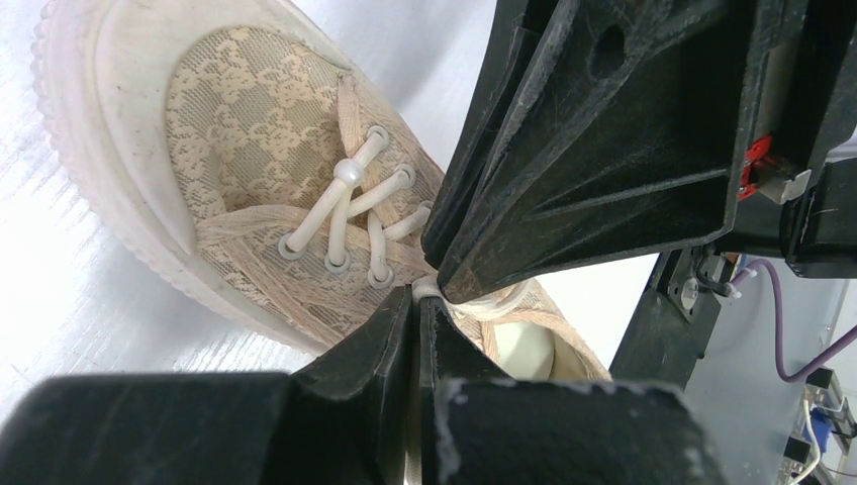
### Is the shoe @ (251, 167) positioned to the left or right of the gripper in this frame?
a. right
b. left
b

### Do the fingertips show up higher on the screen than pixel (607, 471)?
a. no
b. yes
b

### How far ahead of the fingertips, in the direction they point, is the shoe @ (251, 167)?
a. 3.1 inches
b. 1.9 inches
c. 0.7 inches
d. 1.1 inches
d

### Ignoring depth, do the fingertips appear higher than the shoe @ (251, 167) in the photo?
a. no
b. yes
a

